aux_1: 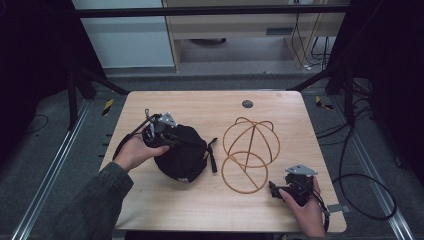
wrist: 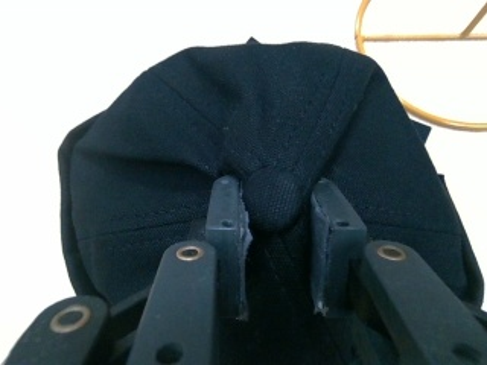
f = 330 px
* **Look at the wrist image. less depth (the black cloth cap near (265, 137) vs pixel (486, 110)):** the black cloth cap near (265, 137)
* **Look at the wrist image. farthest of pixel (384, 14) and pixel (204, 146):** pixel (384, 14)
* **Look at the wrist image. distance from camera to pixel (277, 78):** 121 millimetres
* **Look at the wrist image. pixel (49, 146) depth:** 254 millimetres
